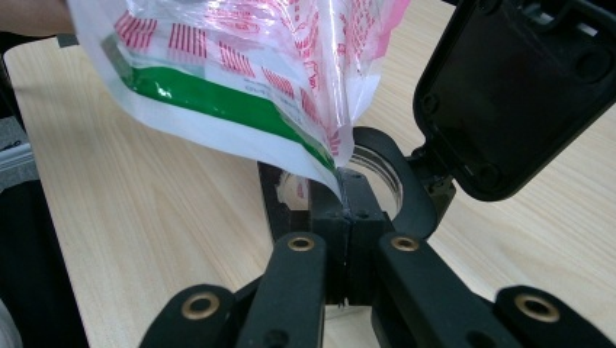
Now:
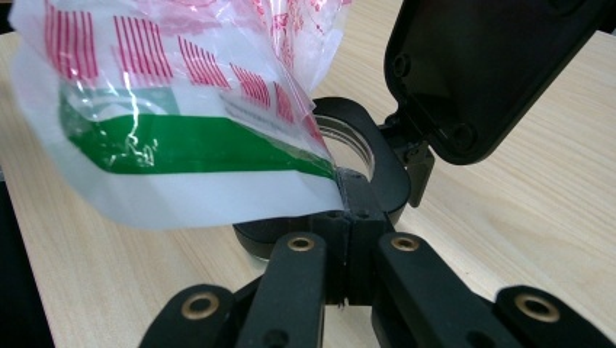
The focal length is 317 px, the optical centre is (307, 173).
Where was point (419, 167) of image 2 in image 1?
[441, 197]
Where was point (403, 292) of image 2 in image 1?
on the gripper
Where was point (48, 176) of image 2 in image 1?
[82, 181]
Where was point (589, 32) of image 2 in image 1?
[610, 101]
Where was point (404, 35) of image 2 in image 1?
[434, 77]
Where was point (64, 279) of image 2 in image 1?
[97, 282]
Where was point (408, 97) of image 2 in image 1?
[435, 133]
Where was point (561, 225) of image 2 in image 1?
[569, 256]
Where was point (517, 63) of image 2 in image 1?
[544, 118]
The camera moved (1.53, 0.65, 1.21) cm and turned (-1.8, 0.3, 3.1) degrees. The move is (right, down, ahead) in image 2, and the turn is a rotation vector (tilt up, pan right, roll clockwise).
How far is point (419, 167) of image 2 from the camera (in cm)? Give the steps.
In image 1: (441, 197)
Lens distortion: small
With the camera's turn undone = (441, 197) rotated by (1.8, -0.3, -3.1) degrees = (440, 180)
Disparity in x = 440 − 419 = 21 px
Pixels from centre = 440 − 307 = 133 px
Depth = (focal length × move right − pixels from centre × move ahead) ÷ disparity = (317 × 1.53 − 133 × 1.21) ÷ 21 = (485.01 − 160.93) ÷ 21 = 324.08 ÷ 21 = 15.4 cm
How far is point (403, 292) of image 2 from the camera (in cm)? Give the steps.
In image 1: it moves with the camera, so can't triangulate
Depth ≈ 5.9 cm
